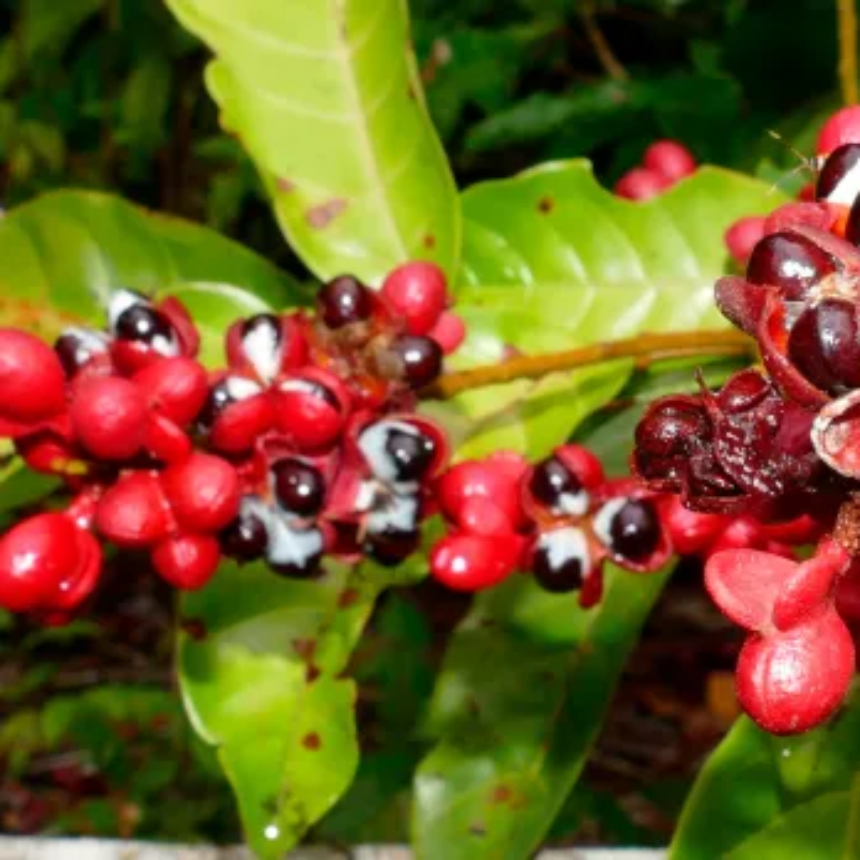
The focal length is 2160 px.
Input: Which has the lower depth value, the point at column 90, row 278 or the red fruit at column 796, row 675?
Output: The red fruit at column 796, row 675
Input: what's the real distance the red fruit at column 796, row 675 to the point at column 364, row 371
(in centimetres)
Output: About 8.3 centimetres
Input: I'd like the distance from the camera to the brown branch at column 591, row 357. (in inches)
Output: About 9.6 inches
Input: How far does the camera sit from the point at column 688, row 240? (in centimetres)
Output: About 28.5 centimetres
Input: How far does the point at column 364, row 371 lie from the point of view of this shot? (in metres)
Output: About 0.235 metres
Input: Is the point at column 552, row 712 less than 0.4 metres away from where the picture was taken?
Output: Yes
